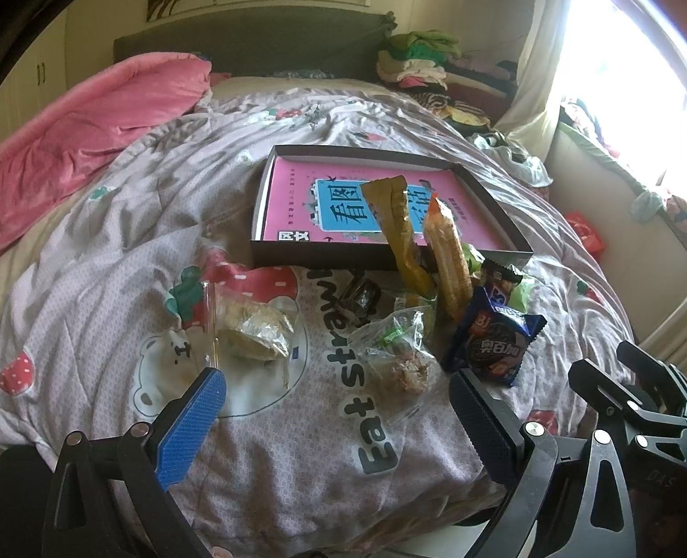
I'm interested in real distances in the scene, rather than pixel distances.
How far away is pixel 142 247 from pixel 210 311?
12.7 cm

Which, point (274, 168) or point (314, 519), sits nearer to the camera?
point (314, 519)

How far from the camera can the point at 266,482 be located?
0.416 feet

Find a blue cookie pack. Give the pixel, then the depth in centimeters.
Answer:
(495, 344), 18.3 centimeters

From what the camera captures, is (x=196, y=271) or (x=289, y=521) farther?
(x=196, y=271)

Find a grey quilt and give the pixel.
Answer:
[123, 255]

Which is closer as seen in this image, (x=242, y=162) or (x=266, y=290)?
(x=266, y=290)

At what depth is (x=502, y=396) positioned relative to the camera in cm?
17.8

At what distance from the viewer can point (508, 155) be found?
1.153m

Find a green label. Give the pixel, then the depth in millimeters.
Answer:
(393,335), 164 millimeters

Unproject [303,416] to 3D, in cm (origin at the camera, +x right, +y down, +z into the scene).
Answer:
(-2.5, 8.6, 15.6)

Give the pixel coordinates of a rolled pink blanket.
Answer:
(79, 135)

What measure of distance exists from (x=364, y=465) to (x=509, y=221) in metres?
0.323

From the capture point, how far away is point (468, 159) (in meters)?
0.534

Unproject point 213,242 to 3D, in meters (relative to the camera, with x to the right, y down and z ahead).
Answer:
(-0.127, -0.037, 0.248)

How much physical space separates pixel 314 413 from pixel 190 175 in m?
0.325

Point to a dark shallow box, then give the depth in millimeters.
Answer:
(328, 257), 230 millimeters

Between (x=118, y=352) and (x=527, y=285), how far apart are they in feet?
1.198

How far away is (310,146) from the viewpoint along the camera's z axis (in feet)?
1.219

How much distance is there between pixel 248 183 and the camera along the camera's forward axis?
1.013 feet

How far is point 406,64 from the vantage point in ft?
4.270

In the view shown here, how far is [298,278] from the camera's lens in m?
0.225
